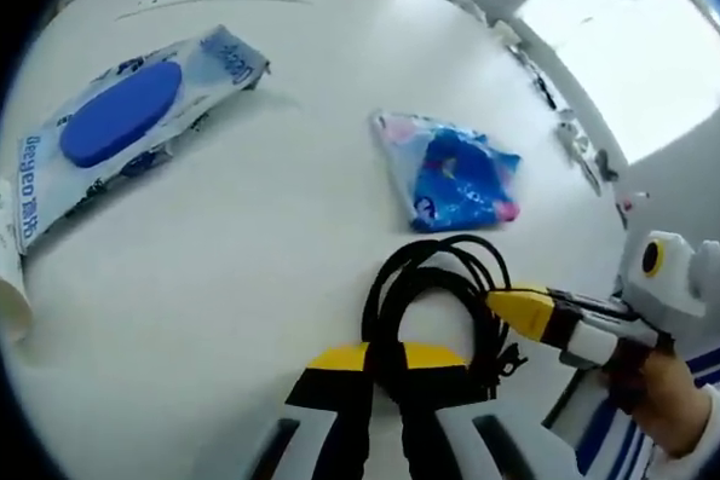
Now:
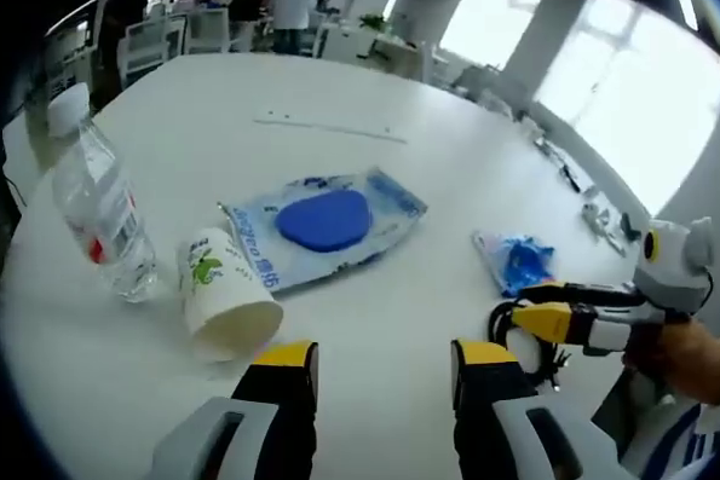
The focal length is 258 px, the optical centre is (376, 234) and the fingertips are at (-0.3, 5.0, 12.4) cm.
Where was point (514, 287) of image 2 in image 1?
[442, 212]
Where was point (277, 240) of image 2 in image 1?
[54, 163]
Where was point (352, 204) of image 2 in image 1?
[159, 81]
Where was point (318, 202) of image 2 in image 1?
[118, 91]
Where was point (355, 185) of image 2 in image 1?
[178, 54]
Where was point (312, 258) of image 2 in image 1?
[77, 178]
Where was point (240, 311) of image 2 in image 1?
out of view
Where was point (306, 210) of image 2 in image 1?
[98, 108]
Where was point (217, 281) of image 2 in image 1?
out of view
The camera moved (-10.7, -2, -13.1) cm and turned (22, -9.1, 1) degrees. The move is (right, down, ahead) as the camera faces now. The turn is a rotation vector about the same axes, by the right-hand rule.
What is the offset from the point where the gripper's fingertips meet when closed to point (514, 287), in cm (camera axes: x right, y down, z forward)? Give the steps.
Same point in image 1: (442, 212)
Lens distortion: too large to triangulate
Depth by eye: about 29.6 cm
Right of the camera: about 18.1 cm
Down from the camera: about 6.9 cm
Offset = (right, down, depth) - fingertips = (18.1, 6.9, 29.6) - (-0.3, 5.0, 12.4) = (18.4, 1.9, 17.2) cm
Between the fingers? no
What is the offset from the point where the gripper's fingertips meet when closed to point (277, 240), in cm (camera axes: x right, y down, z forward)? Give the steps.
Same point in image 1: (54, 163)
Lens distortion: too large to triangulate
Depth by eye: about 23.1 cm
Right of the camera: about -9.3 cm
Down from the camera: about 0.6 cm
Offset = (right, down, depth) - fingertips = (-9.3, 0.6, 23.1) - (-0.3, 5.0, 12.4) = (-9.0, -4.4, 10.7) cm
Between the fingers? no
